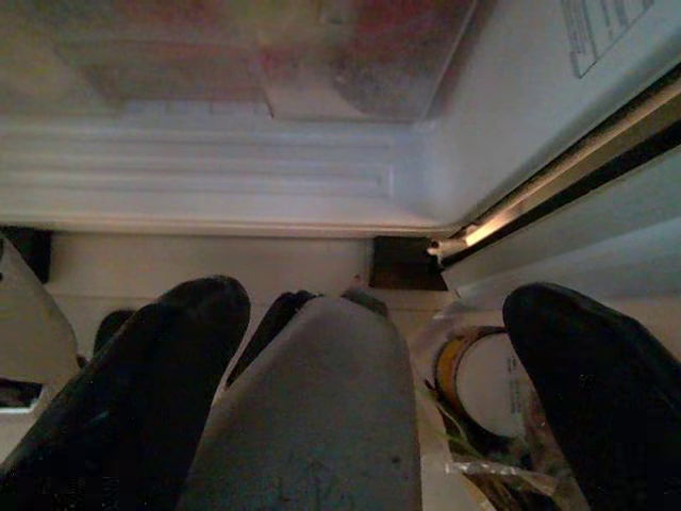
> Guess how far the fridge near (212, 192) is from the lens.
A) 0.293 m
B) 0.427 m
B) 0.427 m
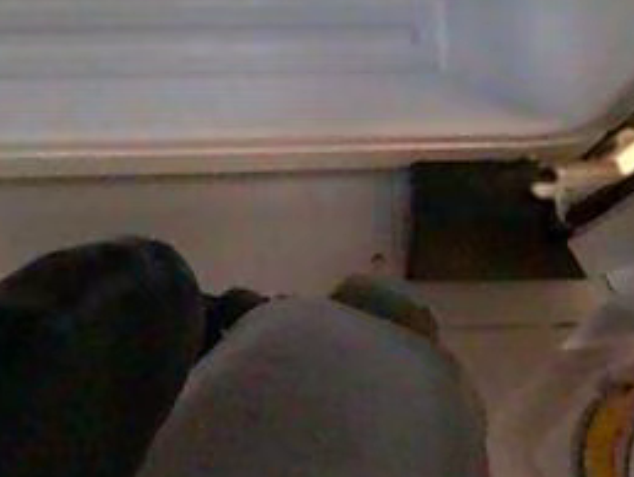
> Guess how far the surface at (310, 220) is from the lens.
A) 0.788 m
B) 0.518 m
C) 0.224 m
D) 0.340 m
B) 0.518 m
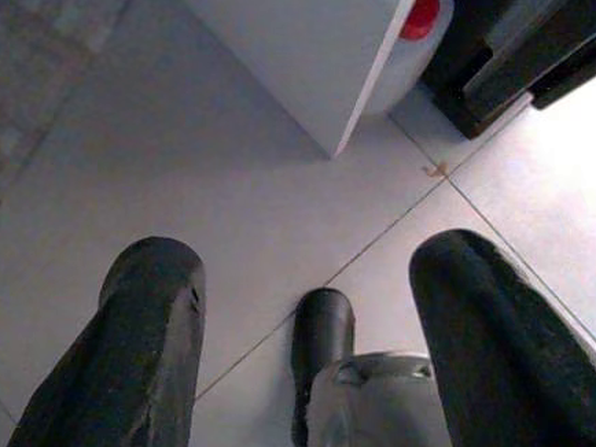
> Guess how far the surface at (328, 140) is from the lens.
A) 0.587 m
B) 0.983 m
A) 0.587 m
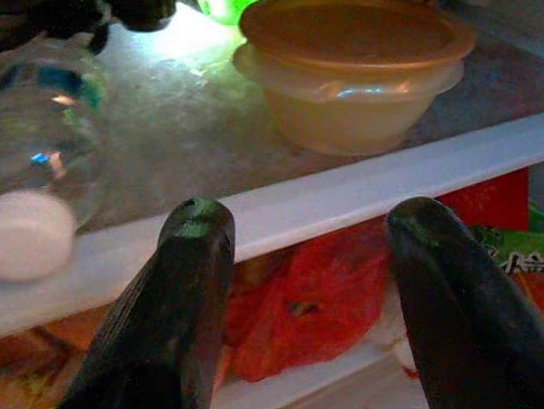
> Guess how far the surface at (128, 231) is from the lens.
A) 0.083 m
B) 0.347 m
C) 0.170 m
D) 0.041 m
C) 0.170 m
